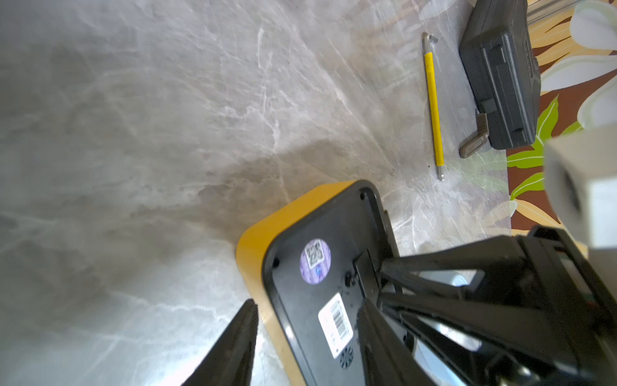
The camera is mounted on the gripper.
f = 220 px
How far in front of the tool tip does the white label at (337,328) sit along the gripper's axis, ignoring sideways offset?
0.7 in.

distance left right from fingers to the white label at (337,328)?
0.7 in to the right.

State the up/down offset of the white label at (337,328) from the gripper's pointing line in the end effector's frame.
1.6 in down.

